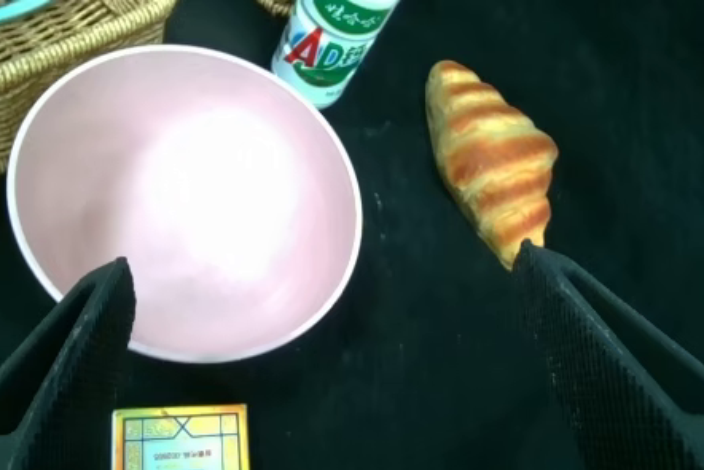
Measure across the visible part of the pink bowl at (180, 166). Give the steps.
Real span ≈ 14.8 cm
Edges: (35, 105), (337, 298)
Span in pixels = √((337 − 35)² + (298 − 105)²) = 358 px
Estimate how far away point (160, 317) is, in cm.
25.0
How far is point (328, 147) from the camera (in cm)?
25.0
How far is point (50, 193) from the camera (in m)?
0.223
